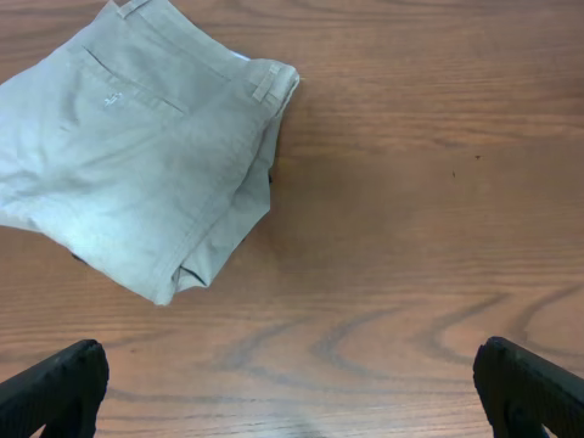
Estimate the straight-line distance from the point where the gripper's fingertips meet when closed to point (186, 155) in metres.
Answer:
0.280

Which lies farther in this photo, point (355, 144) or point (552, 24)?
point (552, 24)

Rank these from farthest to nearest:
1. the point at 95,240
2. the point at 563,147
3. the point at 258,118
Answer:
the point at 563,147 → the point at 258,118 → the point at 95,240

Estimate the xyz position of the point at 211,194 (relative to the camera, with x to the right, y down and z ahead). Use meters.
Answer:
(-0.071, -0.022, 0.346)

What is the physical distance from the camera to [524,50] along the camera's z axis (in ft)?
1.688

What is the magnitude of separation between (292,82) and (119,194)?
196 mm

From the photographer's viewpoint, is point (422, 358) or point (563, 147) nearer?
point (422, 358)

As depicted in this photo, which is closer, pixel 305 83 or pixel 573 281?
pixel 573 281

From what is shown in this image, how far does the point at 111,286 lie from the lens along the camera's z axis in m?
0.436

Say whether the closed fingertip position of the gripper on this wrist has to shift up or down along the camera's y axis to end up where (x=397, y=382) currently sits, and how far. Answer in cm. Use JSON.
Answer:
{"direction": "down", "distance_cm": 13.4}

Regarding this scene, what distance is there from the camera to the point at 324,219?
45.5 centimetres

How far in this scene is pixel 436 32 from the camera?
0.525 metres

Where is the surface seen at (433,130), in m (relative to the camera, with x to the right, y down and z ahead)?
(0.174, -0.108, 0.484)

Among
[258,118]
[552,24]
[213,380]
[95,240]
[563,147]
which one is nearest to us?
[95,240]

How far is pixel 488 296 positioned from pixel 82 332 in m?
0.441

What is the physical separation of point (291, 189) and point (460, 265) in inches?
8.21

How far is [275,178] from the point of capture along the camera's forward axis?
1.543 feet

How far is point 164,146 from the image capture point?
342mm

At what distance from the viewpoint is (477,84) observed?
50.1 centimetres

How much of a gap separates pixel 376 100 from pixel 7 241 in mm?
471

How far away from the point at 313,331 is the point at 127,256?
20.4 centimetres

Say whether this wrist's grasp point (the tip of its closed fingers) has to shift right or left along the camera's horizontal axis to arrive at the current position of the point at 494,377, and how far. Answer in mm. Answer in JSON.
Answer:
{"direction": "right", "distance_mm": 46}

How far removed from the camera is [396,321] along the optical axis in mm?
421

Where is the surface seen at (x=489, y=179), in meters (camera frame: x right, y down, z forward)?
(0.233, -0.047, 0.464)

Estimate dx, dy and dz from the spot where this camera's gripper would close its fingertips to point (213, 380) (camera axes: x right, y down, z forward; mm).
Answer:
(-80, 133, 312)

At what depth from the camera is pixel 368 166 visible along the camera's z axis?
472mm

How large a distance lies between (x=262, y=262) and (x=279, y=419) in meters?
0.161
